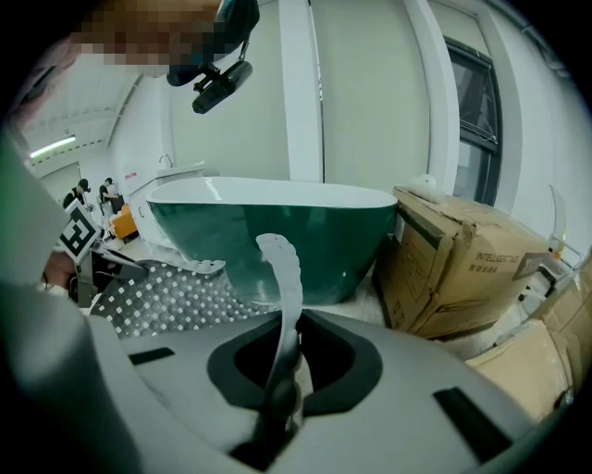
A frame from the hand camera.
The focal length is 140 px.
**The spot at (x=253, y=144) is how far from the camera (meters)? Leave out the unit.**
1.048

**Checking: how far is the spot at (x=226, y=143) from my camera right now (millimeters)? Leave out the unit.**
1097

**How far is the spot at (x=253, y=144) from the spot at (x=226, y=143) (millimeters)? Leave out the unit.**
324

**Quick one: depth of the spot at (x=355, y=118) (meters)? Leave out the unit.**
0.753

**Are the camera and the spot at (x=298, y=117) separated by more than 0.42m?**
yes

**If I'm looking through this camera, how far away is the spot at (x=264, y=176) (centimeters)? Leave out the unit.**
116.4

